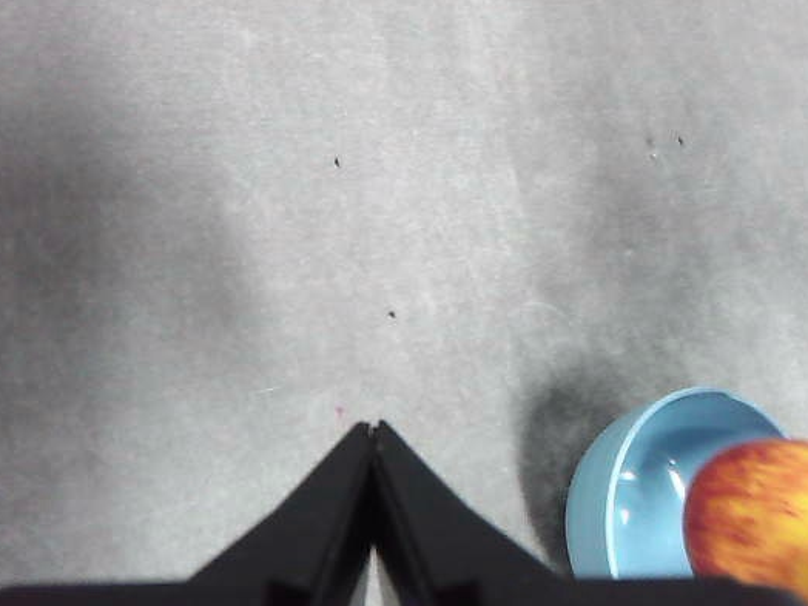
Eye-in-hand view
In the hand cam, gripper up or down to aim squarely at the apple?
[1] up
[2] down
[2] down
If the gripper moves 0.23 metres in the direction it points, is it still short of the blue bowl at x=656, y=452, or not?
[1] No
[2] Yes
[1] No
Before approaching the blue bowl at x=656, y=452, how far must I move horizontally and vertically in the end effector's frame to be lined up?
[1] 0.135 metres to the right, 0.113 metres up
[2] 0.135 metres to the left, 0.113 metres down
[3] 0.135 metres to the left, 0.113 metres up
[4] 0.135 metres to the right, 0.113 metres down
[4] 0.135 metres to the right, 0.113 metres down
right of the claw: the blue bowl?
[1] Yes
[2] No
[1] Yes
